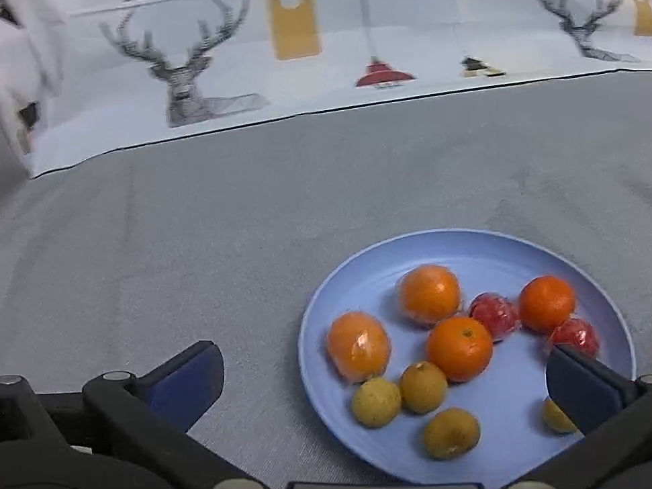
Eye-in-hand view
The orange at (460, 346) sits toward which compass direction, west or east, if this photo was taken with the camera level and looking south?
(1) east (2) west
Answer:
(2) west
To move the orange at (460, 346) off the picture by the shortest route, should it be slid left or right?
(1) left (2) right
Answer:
(2) right
